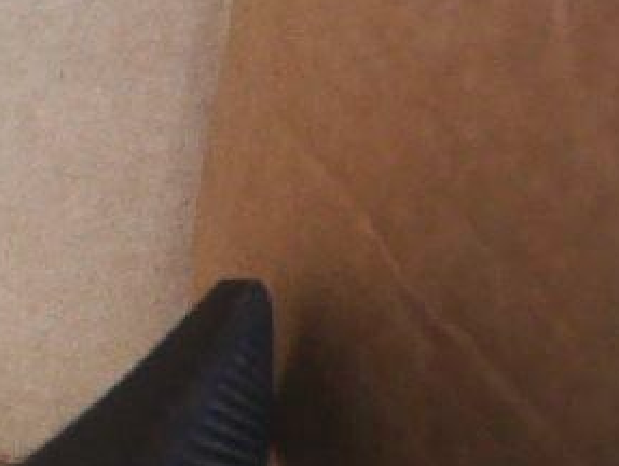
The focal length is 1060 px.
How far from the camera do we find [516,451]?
0.289ft

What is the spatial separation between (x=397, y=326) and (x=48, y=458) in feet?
0.113

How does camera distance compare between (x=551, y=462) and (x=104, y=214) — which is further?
(x=104, y=214)

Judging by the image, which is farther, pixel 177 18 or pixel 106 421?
pixel 177 18

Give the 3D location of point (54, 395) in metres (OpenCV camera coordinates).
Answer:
(-0.042, 0.027, 0.193)

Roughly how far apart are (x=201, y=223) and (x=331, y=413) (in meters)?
0.059

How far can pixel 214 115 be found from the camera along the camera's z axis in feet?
0.548

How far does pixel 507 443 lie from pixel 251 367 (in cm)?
3.2

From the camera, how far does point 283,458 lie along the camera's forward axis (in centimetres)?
13.2

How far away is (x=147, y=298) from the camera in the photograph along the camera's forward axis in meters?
0.183

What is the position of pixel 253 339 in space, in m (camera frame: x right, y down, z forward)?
(-0.005, 0.011, 0.111)

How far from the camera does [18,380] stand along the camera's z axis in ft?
0.634

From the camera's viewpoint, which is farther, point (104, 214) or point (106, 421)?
point (104, 214)

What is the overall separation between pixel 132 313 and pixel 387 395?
0.085 m

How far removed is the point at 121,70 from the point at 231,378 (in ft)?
0.256

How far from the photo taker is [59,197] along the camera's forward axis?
0.178 meters

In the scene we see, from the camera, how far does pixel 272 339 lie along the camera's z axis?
12.3 centimetres

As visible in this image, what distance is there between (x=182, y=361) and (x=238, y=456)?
0.014 metres

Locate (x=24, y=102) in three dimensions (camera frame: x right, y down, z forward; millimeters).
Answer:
(-45, -21, 173)

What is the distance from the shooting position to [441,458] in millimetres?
99

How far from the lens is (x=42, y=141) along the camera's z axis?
17.5cm
